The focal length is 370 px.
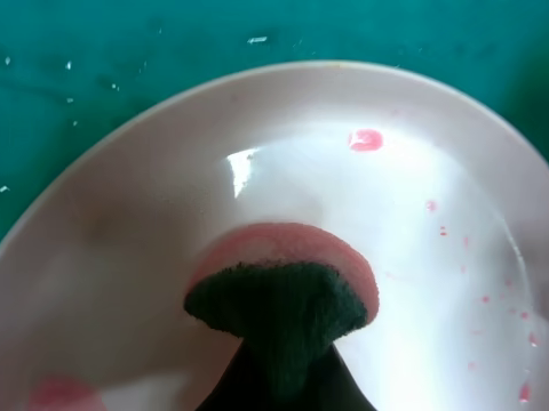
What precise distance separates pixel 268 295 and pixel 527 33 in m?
0.137

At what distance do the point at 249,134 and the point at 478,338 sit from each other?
0.349ft

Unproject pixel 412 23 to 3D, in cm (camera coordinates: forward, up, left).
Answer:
(12.0, 6.0, -4.5)

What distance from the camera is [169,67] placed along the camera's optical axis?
0.103 m

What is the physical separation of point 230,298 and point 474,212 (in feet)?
0.318

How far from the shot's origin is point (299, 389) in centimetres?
6.1

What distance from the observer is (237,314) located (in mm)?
73

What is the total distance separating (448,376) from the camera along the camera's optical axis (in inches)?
4.94

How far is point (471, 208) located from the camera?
0.417ft

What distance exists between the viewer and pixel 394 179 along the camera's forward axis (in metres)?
0.119

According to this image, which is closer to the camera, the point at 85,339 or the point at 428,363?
the point at 85,339

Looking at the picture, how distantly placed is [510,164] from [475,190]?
0.75 inches

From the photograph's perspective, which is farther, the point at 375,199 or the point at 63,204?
the point at 375,199

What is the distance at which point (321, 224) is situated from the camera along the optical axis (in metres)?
0.112

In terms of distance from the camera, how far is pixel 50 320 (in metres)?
0.101

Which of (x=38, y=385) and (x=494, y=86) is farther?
(x=494, y=86)

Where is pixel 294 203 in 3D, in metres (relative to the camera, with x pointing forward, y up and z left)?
(0.109, 0.000, -0.006)

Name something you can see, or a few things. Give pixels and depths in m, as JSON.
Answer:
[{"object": "sponge", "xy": [285, 299], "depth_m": 0.070}]
